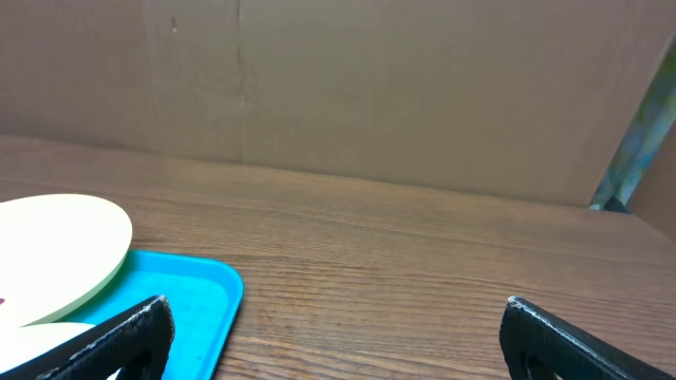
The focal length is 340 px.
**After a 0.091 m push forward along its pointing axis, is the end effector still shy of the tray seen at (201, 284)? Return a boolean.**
True

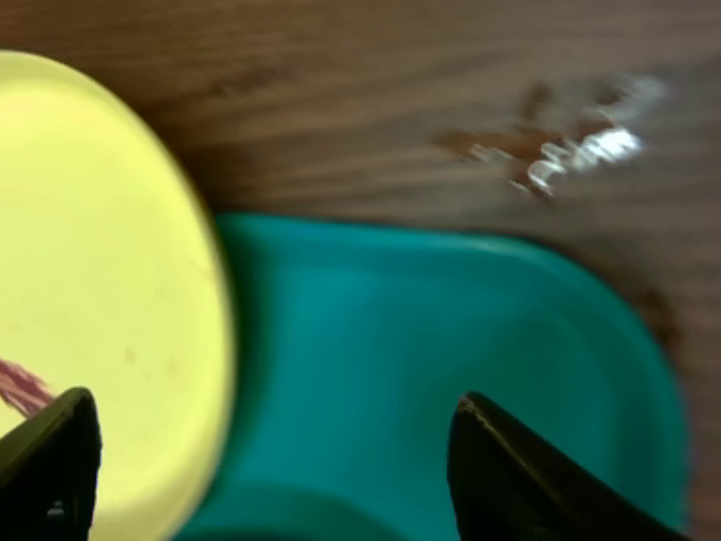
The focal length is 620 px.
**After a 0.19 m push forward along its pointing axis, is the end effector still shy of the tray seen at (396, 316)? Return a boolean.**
False

